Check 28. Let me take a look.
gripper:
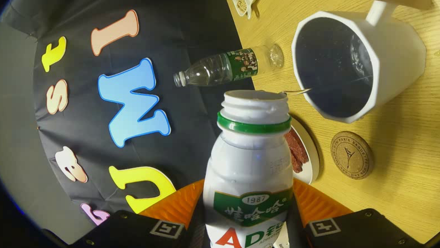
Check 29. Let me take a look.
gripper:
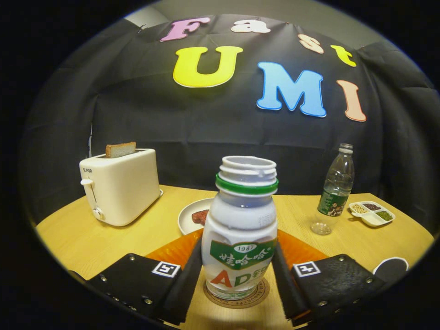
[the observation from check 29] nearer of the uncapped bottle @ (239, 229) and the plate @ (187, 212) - The uncapped bottle
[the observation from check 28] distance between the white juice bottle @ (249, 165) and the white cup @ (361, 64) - 14.9 centimetres
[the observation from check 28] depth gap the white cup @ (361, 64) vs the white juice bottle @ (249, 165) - 3.3 centimetres
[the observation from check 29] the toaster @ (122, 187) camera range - 25.8 centimetres
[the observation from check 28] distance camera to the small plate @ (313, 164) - 29.8 centimetres
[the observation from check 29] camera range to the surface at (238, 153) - 54.7 centimetres
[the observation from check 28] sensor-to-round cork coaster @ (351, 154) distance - 21.2 centimetres
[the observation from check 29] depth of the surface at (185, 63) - 50.0 centimetres
